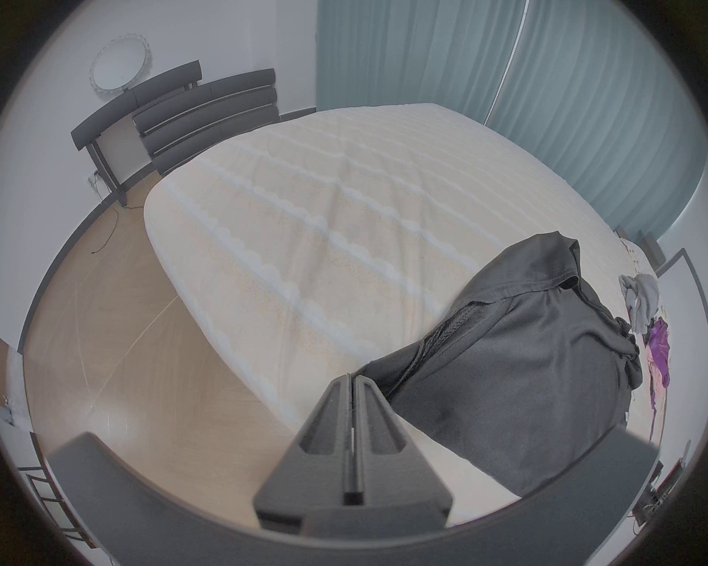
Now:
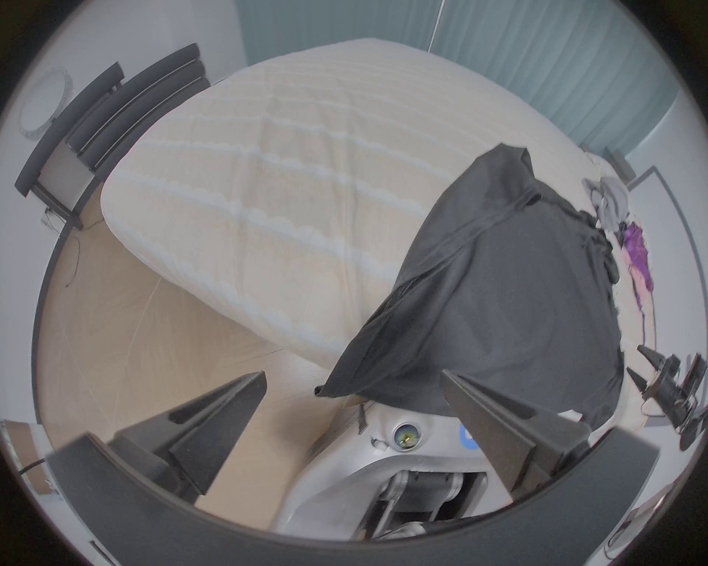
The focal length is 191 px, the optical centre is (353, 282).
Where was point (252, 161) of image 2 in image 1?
[317, 237]
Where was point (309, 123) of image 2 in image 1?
[381, 203]
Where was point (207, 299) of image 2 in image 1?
[238, 376]
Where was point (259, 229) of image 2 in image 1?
[314, 330]
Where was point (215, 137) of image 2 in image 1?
[279, 190]
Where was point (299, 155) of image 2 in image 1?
[368, 245]
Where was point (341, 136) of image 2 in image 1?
[413, 229]
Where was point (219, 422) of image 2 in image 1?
on the gripper
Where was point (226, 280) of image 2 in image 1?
[267, 376]
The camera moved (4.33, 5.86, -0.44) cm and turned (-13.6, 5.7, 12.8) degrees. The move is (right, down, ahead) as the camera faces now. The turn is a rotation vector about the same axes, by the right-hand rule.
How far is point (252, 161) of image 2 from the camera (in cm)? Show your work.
Same point in image 1: (317, 237)
Lens distortion: too large to triangulate
Estimated depth ≈ 17.9 cm
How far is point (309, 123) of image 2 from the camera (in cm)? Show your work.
Same point in image 1: (381, 203)
Lens distortion: too large to triangulate
Estimated depth ≈ 20.8 cm
